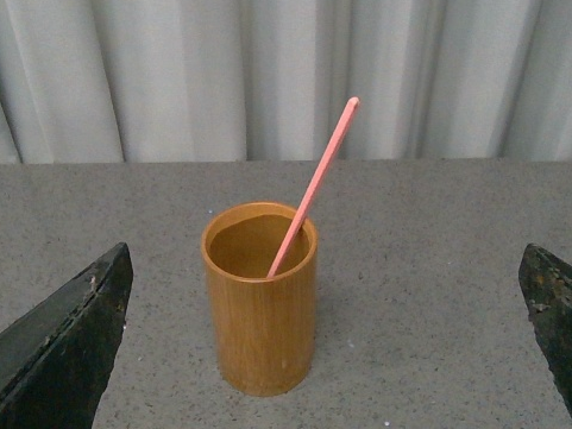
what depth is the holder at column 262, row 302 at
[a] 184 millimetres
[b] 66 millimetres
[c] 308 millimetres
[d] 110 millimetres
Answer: c
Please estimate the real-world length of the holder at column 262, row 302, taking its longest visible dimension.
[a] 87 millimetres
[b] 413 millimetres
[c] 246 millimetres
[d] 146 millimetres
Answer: d
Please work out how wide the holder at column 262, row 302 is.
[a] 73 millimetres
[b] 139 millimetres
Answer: a
